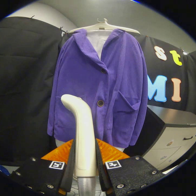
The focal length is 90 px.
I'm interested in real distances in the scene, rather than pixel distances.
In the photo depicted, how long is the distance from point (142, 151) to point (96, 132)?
0.29m

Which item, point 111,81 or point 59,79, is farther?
point 59,79

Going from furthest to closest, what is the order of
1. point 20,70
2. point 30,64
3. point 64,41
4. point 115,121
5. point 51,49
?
1. point 64,41
2. point 51,49
3. point 30,64
4. point 20,70
5. point 115,121

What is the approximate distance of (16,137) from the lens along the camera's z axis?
18.73 inches

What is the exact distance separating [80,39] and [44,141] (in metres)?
1.09

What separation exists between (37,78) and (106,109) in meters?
0.77

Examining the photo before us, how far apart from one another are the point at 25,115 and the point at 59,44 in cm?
101.6

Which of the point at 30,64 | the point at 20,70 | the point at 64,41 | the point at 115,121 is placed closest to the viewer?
the point at 115,121

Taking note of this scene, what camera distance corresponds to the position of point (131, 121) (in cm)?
29.3

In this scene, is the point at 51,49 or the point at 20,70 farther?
the point at 51,49

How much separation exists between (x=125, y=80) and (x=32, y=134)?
94.6cm

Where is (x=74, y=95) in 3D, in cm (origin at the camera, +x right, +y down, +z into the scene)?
(-8.6, -1.2, 31.5)

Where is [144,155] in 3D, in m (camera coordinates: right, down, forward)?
(0.237, 0.301, 0.294)

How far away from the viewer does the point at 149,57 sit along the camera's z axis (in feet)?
2.53

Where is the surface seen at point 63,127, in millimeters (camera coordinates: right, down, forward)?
(-130, 132, 311)

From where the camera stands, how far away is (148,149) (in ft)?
0.94

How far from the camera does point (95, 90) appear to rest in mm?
295

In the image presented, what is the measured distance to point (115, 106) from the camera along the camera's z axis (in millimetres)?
278

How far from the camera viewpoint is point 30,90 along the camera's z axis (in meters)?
0.64

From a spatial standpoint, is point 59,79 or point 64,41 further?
point 64,41

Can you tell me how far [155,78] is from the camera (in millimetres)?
770

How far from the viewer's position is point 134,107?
0.28 meters

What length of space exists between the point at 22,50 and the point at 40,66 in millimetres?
292
